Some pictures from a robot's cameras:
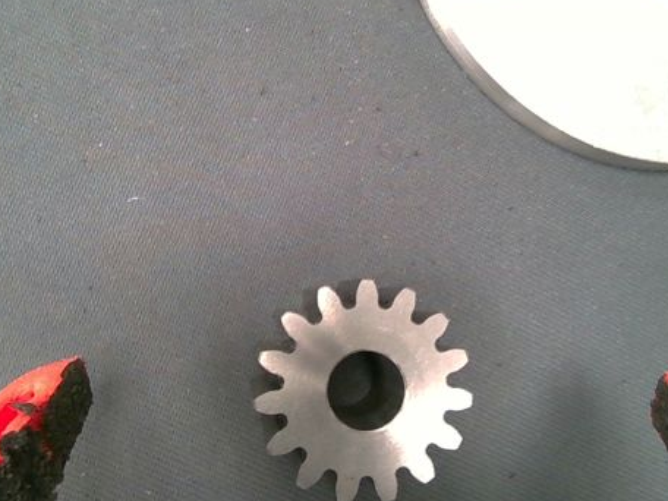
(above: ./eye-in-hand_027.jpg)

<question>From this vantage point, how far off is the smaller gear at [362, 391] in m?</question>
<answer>Approximately 0.131 m.</answer>
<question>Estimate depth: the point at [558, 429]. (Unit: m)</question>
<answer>0.141 m, roughly.</answer>
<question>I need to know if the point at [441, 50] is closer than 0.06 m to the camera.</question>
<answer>No.</answer>
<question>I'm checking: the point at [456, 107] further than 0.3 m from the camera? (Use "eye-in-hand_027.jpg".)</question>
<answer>No.</answer>
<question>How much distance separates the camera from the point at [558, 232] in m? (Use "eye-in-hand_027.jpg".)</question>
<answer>0.145 m.</answer>
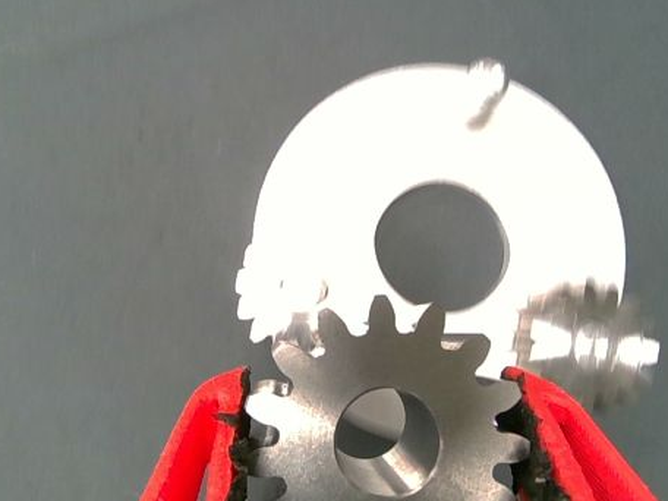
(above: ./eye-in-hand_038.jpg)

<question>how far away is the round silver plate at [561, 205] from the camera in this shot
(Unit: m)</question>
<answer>The round silver plate at [561, 205] sits about 0.222 m away.</answer>
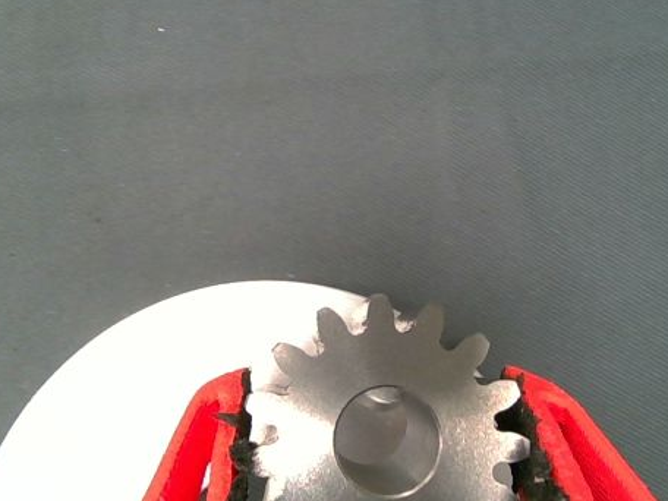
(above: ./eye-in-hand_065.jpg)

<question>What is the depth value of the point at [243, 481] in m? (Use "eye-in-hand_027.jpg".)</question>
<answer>The point at [243, 481] sits about 0.128 m away.</answer>
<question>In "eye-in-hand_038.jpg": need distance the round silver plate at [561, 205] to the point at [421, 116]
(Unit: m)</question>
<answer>Somewhere around 0.064 m.</answer>
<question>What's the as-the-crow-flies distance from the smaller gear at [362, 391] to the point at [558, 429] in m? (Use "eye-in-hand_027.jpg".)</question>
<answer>Looks like 0.051 m.</answer>
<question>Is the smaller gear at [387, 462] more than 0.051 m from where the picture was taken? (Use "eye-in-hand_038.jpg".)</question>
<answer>Yes.</answer>
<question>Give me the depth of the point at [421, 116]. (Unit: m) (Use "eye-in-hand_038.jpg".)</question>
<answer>Roughly 0.217 m from the viewpoint.</answer>
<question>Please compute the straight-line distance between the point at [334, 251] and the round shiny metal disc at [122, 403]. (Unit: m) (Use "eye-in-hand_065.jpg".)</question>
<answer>About 0.064 m, straight-line.</answer>
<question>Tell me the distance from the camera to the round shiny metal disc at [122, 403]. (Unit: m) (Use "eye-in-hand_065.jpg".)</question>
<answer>That's 0.133 m.</answer>
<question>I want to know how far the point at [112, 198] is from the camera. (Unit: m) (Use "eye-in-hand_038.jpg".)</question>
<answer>Approximately 0.213 m.</answer>
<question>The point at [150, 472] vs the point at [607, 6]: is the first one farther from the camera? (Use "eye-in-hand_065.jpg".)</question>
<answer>No.</answer>
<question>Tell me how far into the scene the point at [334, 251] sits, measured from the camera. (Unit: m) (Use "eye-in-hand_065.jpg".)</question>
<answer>Roughly 0.150 m.</answer>
